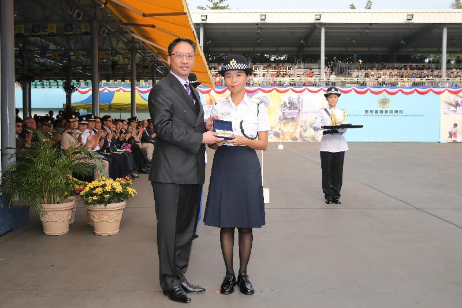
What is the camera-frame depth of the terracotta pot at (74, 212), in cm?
557.0
